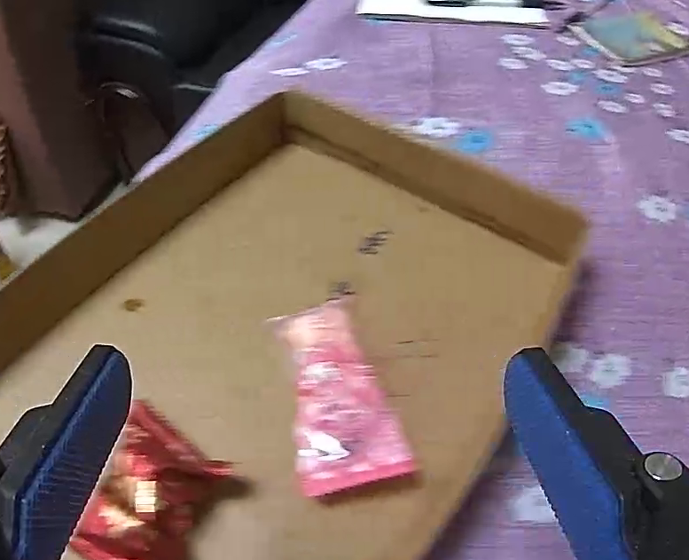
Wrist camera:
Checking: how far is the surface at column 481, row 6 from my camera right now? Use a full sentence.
The camera sees the surface at column 481, row 6 at a depth of 49.3 centimeters.
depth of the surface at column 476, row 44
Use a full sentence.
The surface at column 476, row 44 lies at roughly 44.7 centimeters from the camera.
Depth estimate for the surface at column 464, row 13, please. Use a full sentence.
From where the picture was taken, the surface at column 464, row 13 is about 48.4 centimeters away.
